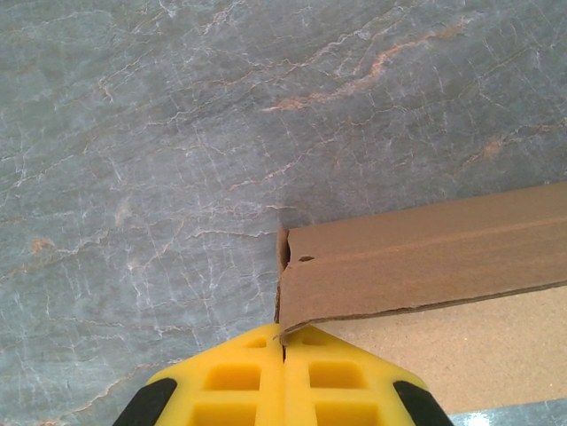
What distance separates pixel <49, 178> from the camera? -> Roughly 29.1 cm.
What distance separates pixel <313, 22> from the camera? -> Roughly 28.3 cm.
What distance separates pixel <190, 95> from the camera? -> Roughly 28.6 cm.
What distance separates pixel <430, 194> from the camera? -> Roughly 27.8 cm.
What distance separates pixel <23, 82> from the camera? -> Roughly 29.2 cm.
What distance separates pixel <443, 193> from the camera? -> Roughly 27.8 cm.
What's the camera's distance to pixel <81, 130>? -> 29.0 cm or so.
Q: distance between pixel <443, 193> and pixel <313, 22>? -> That's roughly 17.4 cm.
